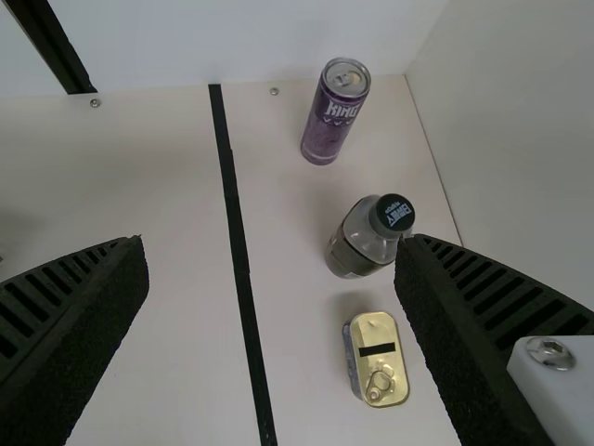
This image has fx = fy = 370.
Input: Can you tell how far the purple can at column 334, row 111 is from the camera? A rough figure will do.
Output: 0.41 m
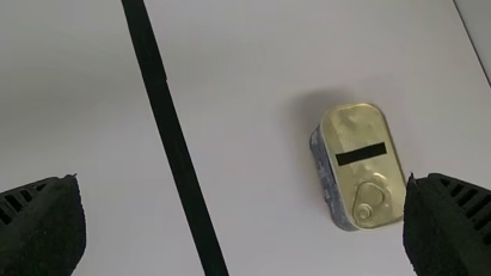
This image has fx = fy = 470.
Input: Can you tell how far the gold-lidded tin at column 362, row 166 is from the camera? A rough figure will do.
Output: 0.37 m
